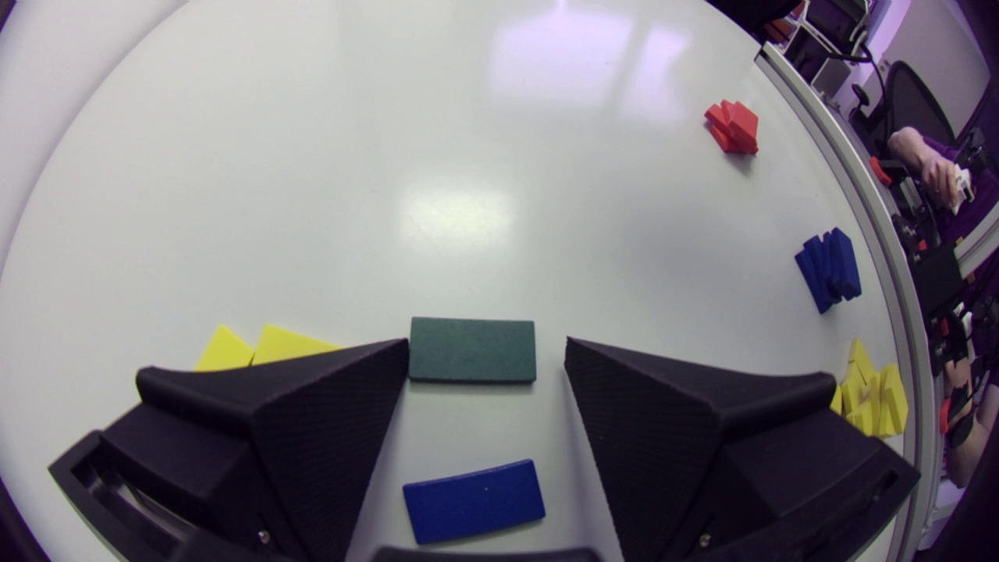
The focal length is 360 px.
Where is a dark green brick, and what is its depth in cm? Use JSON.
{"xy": [472, 360], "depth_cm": 11.2}
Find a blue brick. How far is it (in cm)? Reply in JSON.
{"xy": [472, 500], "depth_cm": 9.0}
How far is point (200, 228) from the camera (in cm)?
12.8
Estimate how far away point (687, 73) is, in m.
0.24
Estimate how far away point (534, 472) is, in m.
0.10
